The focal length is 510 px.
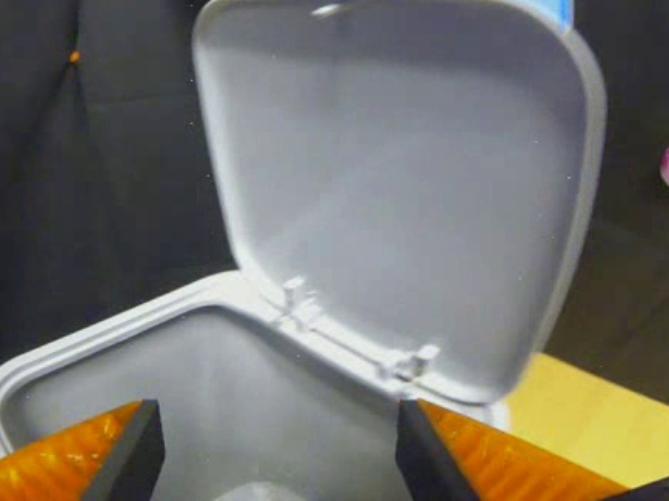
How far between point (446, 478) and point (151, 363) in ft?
0.850

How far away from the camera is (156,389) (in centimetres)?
32.6

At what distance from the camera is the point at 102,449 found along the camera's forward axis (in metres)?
0.111

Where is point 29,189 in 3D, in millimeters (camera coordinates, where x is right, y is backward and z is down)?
(-508, -705, -108)

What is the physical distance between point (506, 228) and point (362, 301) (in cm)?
11.3

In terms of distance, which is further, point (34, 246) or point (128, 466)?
point (34, 246)

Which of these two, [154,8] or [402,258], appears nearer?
[402,258]

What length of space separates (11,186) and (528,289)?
82.0 cm

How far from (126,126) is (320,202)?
489mm

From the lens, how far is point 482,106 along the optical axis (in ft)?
0.559

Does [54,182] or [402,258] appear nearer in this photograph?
[402,258]

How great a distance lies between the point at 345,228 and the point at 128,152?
51.9 cm

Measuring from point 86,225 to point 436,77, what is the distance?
0.732 meters

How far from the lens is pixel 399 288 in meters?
0.253

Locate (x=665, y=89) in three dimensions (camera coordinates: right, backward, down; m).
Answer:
(0.311, -0.355, -0.153)

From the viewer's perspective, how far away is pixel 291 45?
0.219 meters

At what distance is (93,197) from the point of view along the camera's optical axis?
0.713m

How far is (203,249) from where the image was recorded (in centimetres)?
77.2

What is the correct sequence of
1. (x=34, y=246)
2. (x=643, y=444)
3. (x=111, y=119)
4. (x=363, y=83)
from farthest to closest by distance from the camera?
(x=34, y=246)
(x=111, y=119)
(x=643, y=444)
(x=363, y=83)

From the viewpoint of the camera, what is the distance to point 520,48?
0.475 feet

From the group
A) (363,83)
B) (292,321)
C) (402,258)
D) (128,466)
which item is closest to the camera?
(128,466)

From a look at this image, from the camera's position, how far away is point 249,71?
0.251 meters

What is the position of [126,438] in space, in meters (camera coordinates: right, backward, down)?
(-0.054, -0.116, 0.060)
